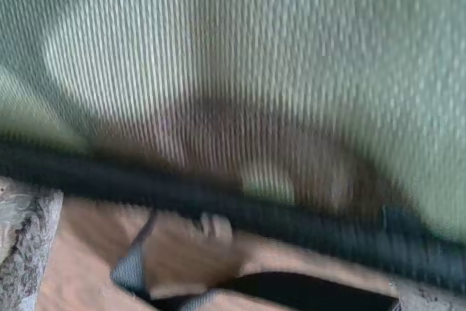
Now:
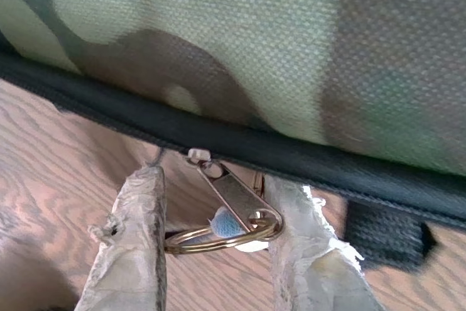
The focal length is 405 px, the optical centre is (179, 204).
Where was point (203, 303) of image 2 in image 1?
out of view
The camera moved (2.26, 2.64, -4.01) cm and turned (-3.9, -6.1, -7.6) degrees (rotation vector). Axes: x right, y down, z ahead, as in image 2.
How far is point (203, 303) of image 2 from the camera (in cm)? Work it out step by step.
Same point in image 1: out of view, so can't triangulate
Depth ≈ 35.6 cm
